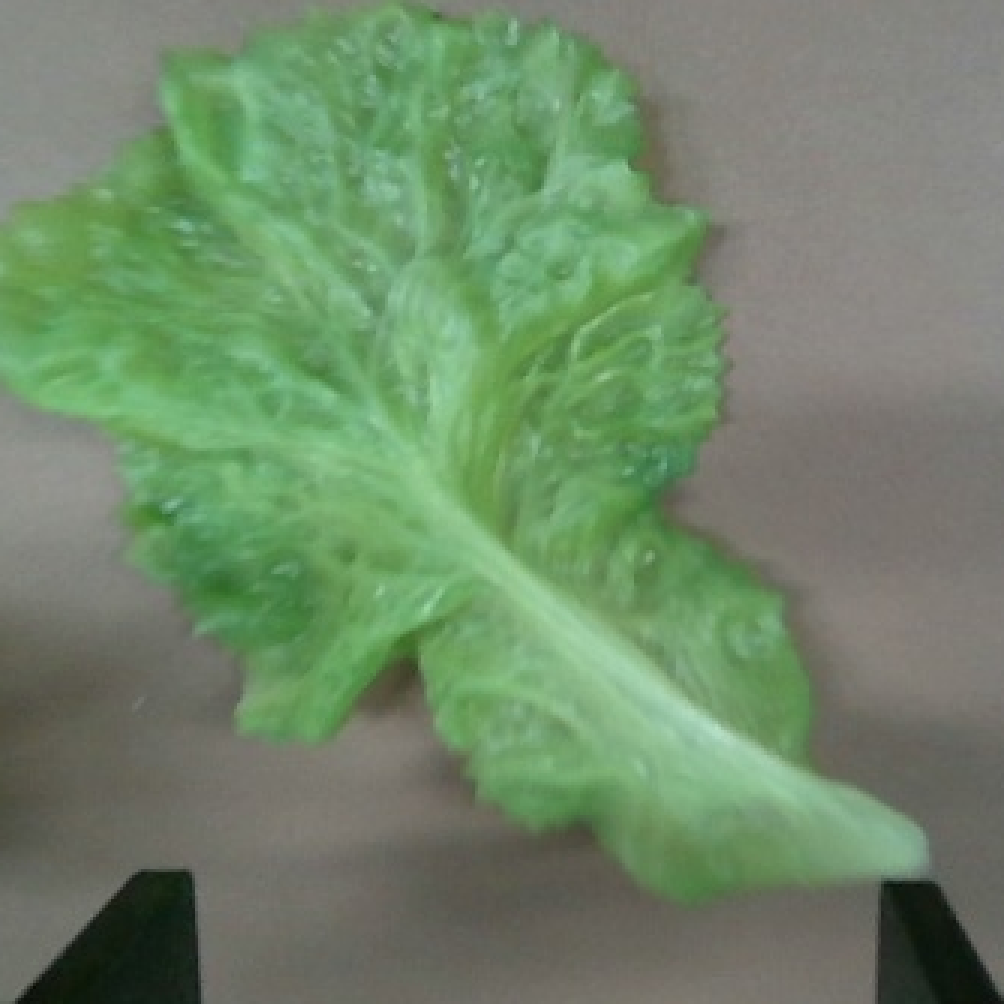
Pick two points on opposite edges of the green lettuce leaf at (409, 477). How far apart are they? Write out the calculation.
Physical size ≈ 14.0 cm
Edges: (254, 40), (533, 825)
Size in the image = √((533 - 254)² + (825 - 40)²) = 833 px
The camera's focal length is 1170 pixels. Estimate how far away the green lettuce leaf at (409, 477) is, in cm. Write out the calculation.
Depth = focal length × physical size / size in the image = 1170 × 14.0 / 833 = 19.7 cm
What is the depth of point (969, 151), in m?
0.20
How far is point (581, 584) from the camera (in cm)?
19.4
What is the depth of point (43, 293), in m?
0.19
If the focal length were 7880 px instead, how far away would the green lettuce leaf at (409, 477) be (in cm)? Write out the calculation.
Depth = focal length × physical size / size in the image = 7880 × 14.0 / 833 = 132.4 cm
